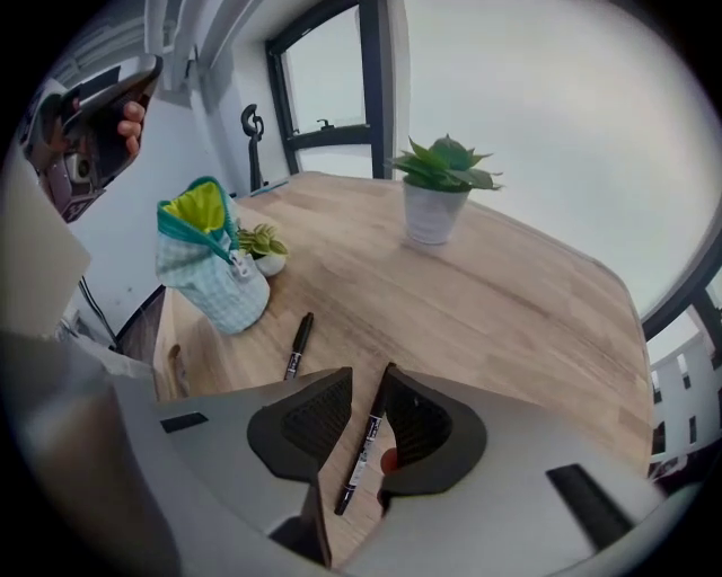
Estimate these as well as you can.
Is it the teal-and-white checked pencil pouch at (209, 275) or the spot at pixel (289, 331) that's farther from the camera?
=> the spot at pixel (289, 331)
Along the camera's optical axis, how much farther is the spot at pixel (251, 219) than the spot at pixel (360, 267)? Give it in metres. Round it.
=> approx. 0.19 meters
how far behind the spot at pixel (466, 378), depth-wise, is the tiny plant at (263, 240)? Give it in metres. Round it.
=> approx. 0.07 meters
The spot at pixel (283, 370) is how far from the camera? Give it in metres. Round it.
=> approx. 0.16 meters
What's the distance to the spot at pixel (257, 192) from the camera position? Give it in metres. Round it.
=> approx. 0.61 meters
Estimate how far from the lens the spot at pixel (525, 283) is. Give it in metres. Round it.
=> approx. 0.20 meters
Checking: how far is the spot at pixel (360, 267) from the teal-and-white checked pencil pouch at (209, 275)? Give it in metres. Round it.
=> approx. 0.19 meters
Estimate the true distance between the spot at pixel (283, 370) and the tiny plant at (263, 240). Give it in metres. Round it.
=> approx. 0.16 meters
